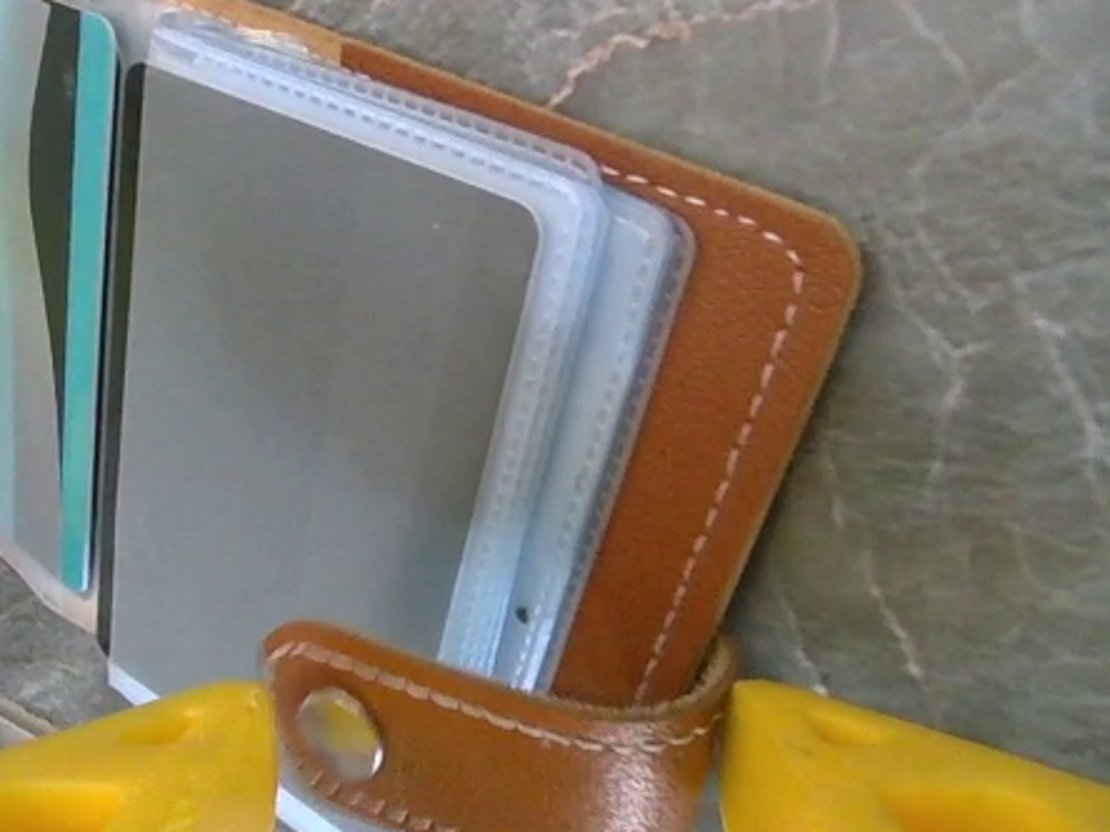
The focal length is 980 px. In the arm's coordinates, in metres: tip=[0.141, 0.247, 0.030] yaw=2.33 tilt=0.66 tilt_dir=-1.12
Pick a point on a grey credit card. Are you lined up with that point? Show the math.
Grey credit card: at (323, 418)
Spot straight below the gripper: (499, 729)
Offset right in the image ≈ -0.027 m
Offset up in the image ≈ 0.024 m
Image right, in the arm's axes = (cos(yaw), sin(yaw)) = (cos(2.33), sin(2.33)) = (-0.688, 0.725)
Image up, in the arm's axes = (-sin(yaw), cos(yaw)) = (-0.725, -0.688)
Move = offset right * image right + offset up * image up = -0.027 * (-0.688, 0.725) + 0.024 * (-0.725, -0.688) = (0.001, -0.036) m
Target = tip + move = (0.141, 0.247) + (0.001, -0.036) = (0.142, 0.211) m
Length of the move = sqrt(0.001^2 + (-0.036)^2) = 0.036 m
Lined up (within 0.02 m)? 0.036 >= 0.02, so no
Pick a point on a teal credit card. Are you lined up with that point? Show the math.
Teal credit card: at (83, 346)
Spot straight below the gripper: (499, 729)
Offset right in the image ≈ -0.070 m
Offset up in the image ≈ 0.026 m
Image right, in the arm's axes = (cos(yaw), sin(yaw)) = (cos(2.33), sin(2.33)) = (-0.688, 0.725)
Image up, in the arm's axes = (-sin(yaw), cos(yaw)) = (-0.725, -0.688)
Move = offset right * image right + offset up * image up = -0.070 * (-0.688, 0.725) + 0.026 * (-0.725, -0.688) = (0.029, -0.069) m
Target = tip + move = (0.141, 0.247) + (0.029, -0.069) = (0.170, 0.178) m
Length of the move = sqrt(0.029^2 + (-0.069)^2) = 0.075 m
Lined up (within 0.02 m)? 0.075 >= 0.02, so no
